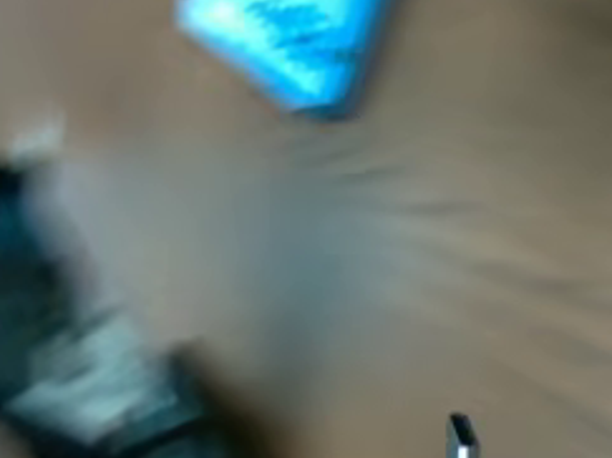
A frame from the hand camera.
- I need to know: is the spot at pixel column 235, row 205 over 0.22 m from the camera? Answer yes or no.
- yes
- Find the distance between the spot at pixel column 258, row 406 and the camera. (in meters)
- about 0.505 m
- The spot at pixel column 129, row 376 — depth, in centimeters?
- about 66.2 cm
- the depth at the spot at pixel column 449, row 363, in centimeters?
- about 34.6 cm
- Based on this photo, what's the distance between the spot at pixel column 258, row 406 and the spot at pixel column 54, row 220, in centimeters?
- about 45.4 cm
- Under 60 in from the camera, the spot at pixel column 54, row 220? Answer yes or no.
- yes
